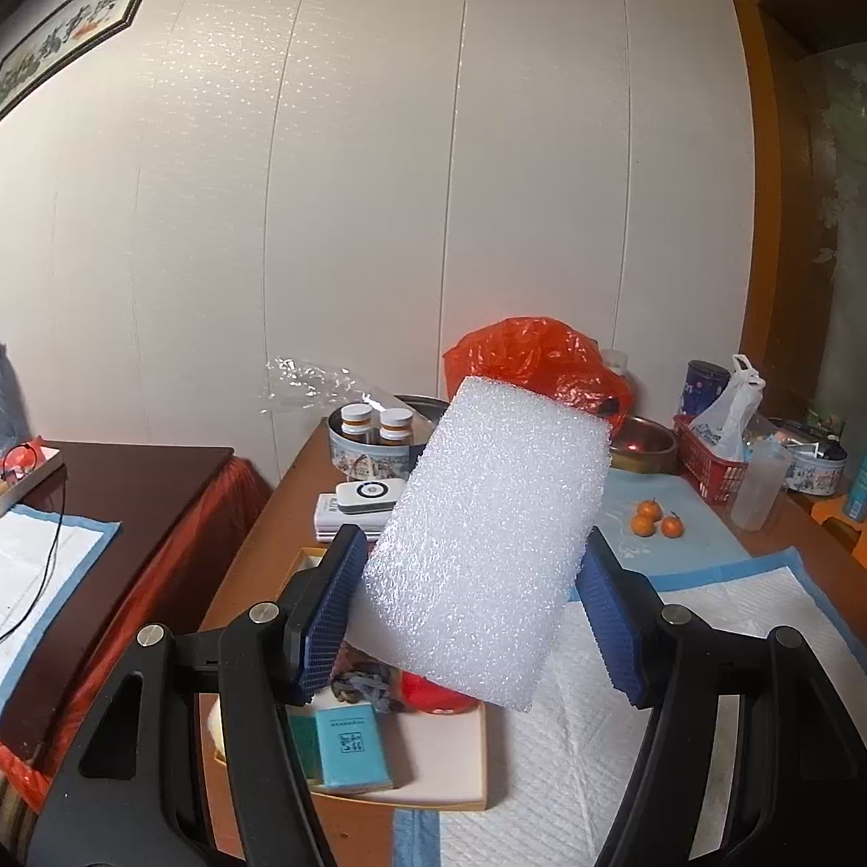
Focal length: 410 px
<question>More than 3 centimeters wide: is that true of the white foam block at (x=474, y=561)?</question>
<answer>Yes.</answer>
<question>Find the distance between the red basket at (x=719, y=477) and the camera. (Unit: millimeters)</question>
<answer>617 millimeters.</answer>
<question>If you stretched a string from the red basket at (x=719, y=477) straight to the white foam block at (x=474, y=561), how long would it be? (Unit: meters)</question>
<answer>0.677 meters.</answer>
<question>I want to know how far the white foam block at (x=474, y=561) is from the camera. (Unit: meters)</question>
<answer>0.100 meters.</answer>
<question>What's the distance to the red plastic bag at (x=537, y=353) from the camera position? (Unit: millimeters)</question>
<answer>650 millimeters.</answer>
